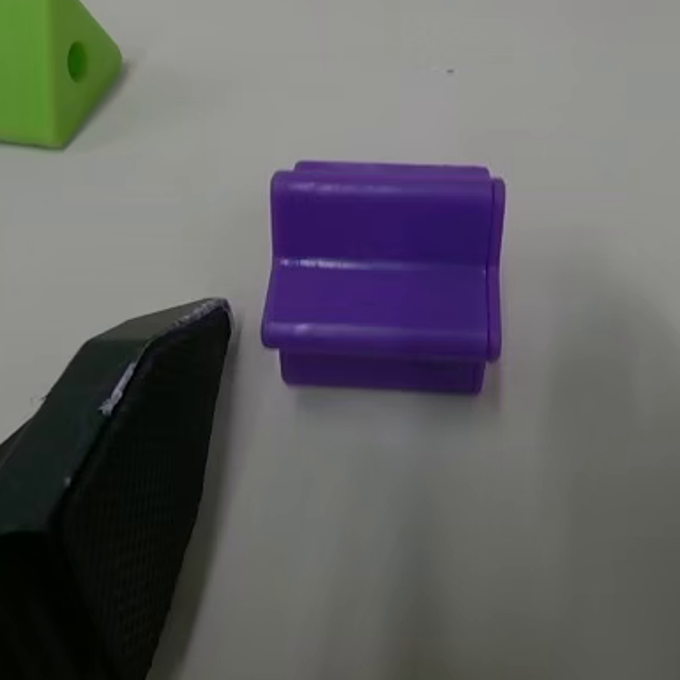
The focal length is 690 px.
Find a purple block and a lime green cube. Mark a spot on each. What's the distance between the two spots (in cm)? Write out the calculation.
Purple block: at (384, 288), depth: about 9.5 cm
Lime green cube: at (9, 62), depth: about 12.9 cm
Gap across the image: about 8.2 cm
Depth gap = 12.9 - 9.5 = 3.4 cm
Total distance = sqrt(gap across the image^2 + depth gap^2) = sqrt(8.2^2 + 3.4^2) = 8.9 cm
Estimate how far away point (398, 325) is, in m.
0.091
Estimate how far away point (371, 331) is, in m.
0.090
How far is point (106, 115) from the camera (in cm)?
14.3
